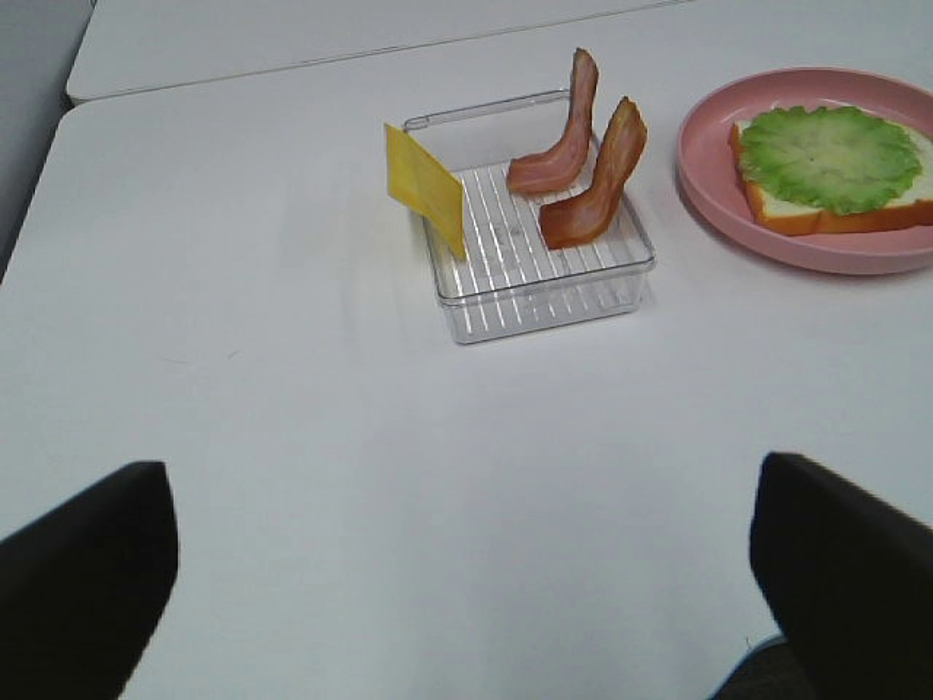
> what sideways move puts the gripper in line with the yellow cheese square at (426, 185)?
20mm to the left.
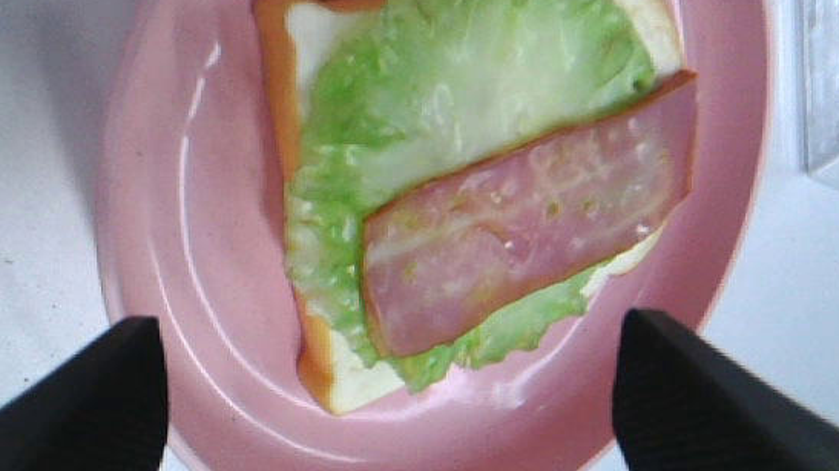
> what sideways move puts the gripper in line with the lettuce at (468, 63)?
21mm to the right.
